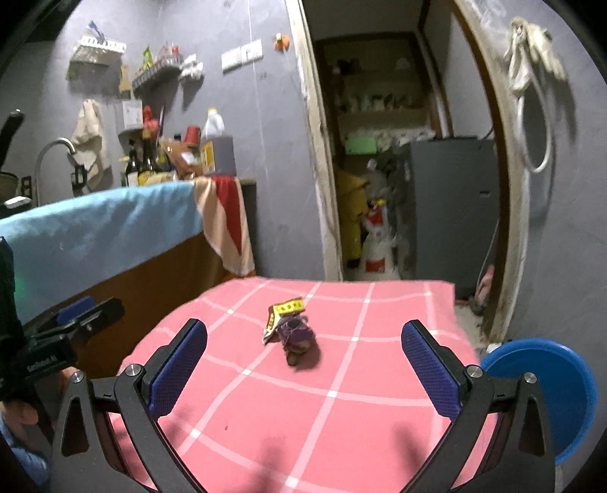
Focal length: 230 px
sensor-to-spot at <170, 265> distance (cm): 41.2
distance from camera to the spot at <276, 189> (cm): 75.4
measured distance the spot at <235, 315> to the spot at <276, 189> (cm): 49.8
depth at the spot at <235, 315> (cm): 37.2
